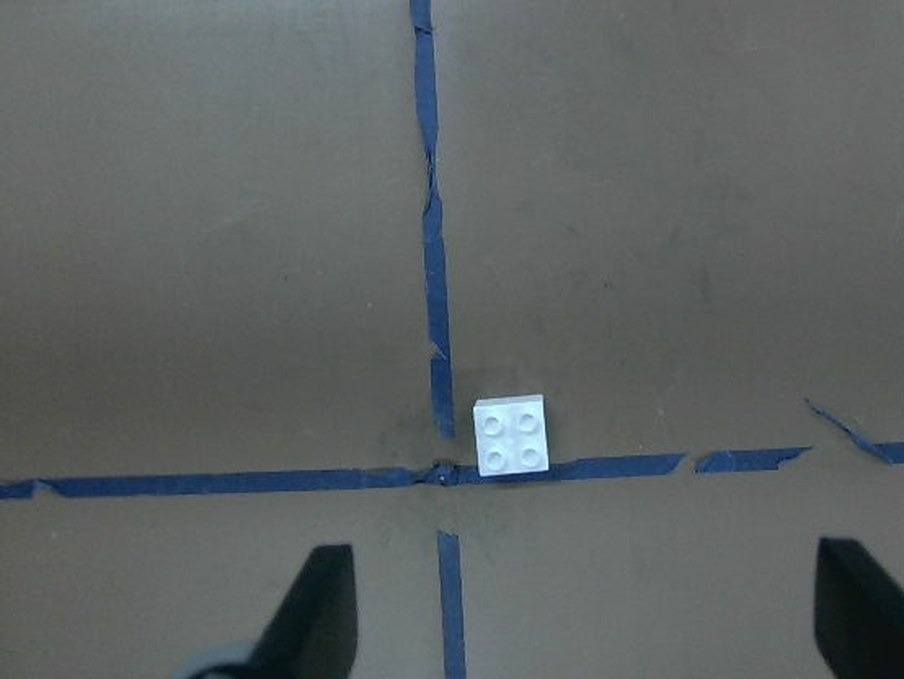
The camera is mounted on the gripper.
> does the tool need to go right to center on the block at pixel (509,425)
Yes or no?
no
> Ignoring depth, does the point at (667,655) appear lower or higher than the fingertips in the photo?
In the photo, the point at (667,655) appears lower than the fingertips.
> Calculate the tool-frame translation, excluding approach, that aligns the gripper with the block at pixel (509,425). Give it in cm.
The gripper should go 1.9 centimeters left and 2.5 centimeters down.
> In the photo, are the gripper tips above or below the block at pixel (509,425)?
The gripper tips appear below the block at pixel (509,425) in the photo.
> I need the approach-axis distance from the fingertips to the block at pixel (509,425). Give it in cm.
It's 18.2 centimeters.
